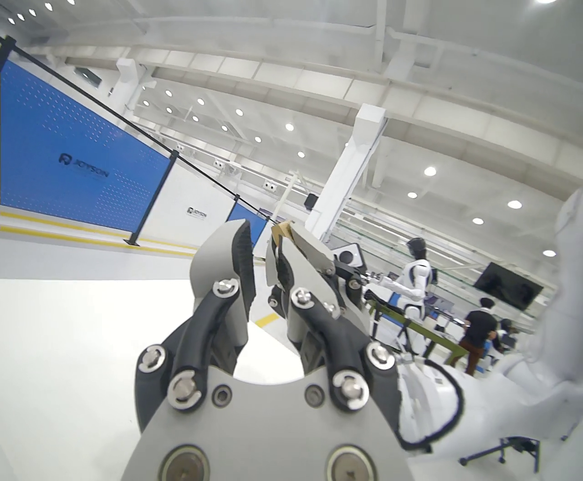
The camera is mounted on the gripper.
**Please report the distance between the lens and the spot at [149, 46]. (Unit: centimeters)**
598

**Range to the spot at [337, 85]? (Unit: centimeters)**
488

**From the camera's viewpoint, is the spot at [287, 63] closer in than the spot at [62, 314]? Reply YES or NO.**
NO.

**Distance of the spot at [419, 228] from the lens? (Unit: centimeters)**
681

